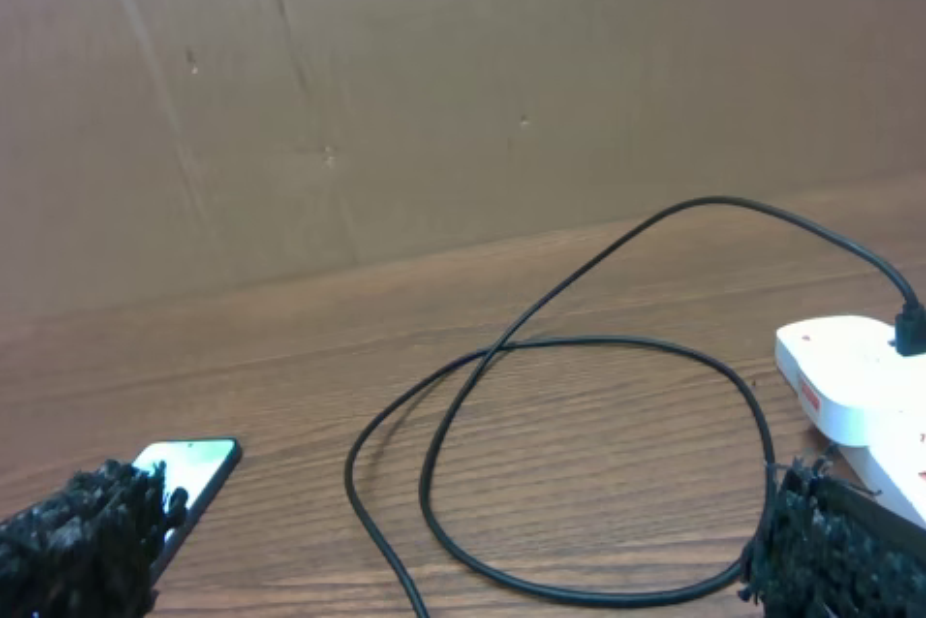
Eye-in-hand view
How far away is the phone @ (202, 460) from the hand's fingertips? No need to be exact. 15 in, roughly.
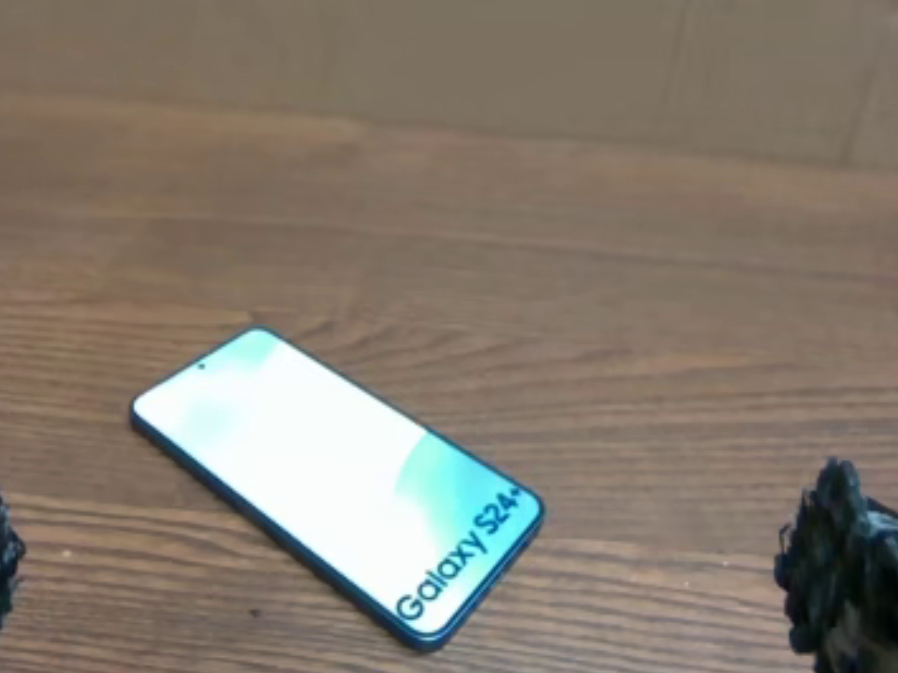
How far away is the phone @ (405, 522) from the hand's fingertips? No need to be exact. 8 in, roughly.
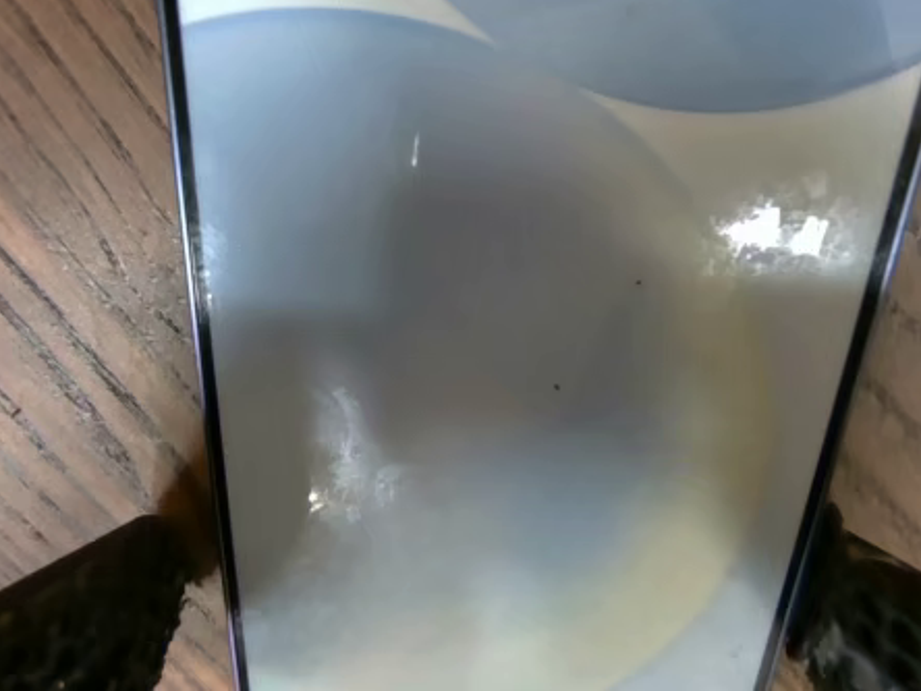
How far away is the phone @ (550, 154) from the hand's fingertips? No need to be exact. 2 in, roughly.
